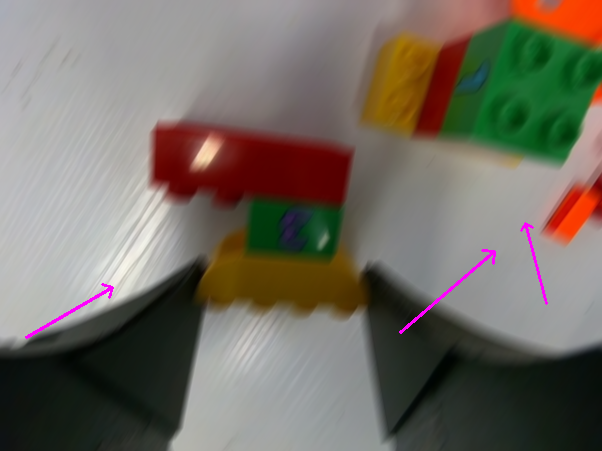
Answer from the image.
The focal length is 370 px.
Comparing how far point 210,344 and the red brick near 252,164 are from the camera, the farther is point 210,344.
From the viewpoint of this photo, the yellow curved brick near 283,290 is 0.125 m away.
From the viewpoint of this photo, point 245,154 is 0.117 m away.
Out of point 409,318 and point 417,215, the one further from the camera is point 417,215.
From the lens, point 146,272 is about 0.157 m away.
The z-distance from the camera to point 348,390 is 0.186 m.
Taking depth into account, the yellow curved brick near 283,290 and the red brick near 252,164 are 0.043 m apart.
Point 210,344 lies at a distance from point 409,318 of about 0.109 m.
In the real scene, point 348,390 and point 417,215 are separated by 0.095 m, point to point.
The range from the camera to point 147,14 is 0.132 m.
